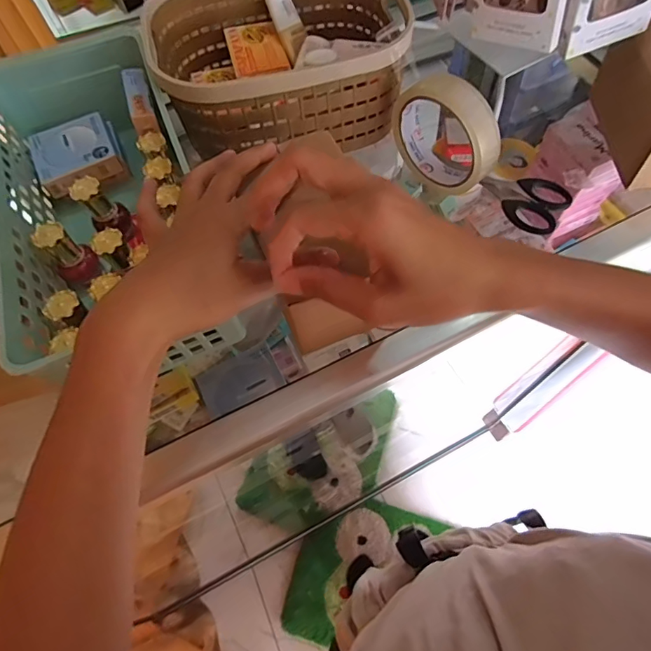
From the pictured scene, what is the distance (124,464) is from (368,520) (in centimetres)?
109.2

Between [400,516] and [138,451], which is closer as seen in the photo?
[138,451]

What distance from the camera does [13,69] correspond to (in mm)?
386

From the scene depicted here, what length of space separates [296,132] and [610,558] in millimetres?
372

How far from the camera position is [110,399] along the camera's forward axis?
22.1 cm

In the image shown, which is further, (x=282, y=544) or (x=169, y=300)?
(x=282, y=544)

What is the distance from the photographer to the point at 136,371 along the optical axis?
227mm

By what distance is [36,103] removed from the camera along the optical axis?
1.340 feet

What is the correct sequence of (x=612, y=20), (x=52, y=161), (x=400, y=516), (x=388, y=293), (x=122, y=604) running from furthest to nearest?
(x=400, y=516), (x=52, y=161), (x=612, y=20), (x=122, y=604), (x=388, y=293)

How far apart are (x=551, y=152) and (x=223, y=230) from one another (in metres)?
0.431

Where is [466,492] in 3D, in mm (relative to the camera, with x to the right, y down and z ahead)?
(393, 462, 1247)

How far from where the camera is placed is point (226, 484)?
4.205 ft

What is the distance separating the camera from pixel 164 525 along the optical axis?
1131mm

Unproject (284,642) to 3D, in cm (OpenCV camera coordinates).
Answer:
(-10.0, 78.5, 114.8)

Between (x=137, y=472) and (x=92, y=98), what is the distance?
0.359 m

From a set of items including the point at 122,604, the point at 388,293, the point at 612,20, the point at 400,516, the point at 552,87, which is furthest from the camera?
the point at 400,516

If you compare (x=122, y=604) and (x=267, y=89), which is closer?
(x=122, y=604)

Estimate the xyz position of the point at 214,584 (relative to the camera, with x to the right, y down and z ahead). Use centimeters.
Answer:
(-28.3, 66.1, 119.3)

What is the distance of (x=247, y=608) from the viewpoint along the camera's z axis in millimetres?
1177

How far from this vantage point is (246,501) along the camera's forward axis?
1.253 metres

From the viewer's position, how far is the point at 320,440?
1295 millimetres

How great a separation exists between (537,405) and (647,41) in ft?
2.960

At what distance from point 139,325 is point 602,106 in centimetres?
43.7
